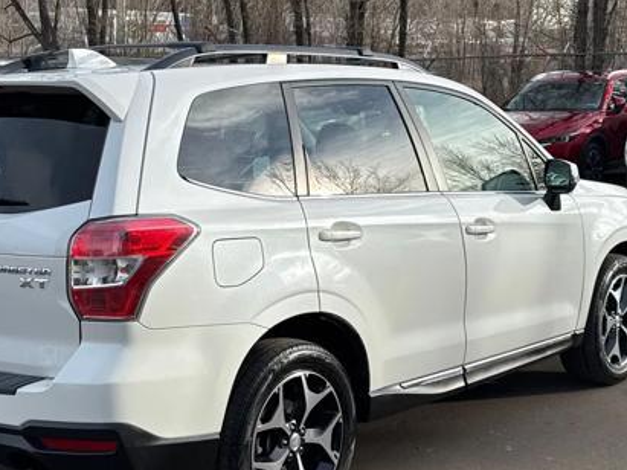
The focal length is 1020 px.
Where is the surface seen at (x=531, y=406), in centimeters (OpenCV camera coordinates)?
(117, 92, 551)

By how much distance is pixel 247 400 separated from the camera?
359 centimetres

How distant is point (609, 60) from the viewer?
23111 millimetres

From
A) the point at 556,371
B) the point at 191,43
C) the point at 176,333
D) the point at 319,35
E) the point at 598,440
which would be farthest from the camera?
the point at 319,35

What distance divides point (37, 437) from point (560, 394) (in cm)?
333

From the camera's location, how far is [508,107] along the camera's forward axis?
15.5 meters

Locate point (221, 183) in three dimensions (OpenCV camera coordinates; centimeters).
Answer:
(-33, -19, 369)

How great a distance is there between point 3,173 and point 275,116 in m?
1.07

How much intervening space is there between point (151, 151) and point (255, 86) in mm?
666

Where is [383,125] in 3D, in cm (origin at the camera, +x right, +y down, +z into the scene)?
(31, -48, 450)

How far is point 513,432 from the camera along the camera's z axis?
5103 millimetres

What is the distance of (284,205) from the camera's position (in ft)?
12.6

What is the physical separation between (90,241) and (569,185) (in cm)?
274

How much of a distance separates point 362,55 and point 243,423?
192 centimetres

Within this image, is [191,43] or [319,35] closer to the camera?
[191,43]

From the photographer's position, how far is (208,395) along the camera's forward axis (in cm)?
346

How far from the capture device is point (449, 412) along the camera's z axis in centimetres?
542

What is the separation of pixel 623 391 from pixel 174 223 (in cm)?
335

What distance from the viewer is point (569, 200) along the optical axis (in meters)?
5.38

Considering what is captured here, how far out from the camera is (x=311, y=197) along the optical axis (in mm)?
3976

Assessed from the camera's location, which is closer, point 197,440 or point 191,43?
point 197,440

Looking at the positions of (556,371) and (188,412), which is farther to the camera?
(556,371)

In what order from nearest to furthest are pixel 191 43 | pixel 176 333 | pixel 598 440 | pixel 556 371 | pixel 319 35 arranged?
pixel 176 333, pixel 191 43, pixel 598 440, pixel 556 371, pixel 319 35
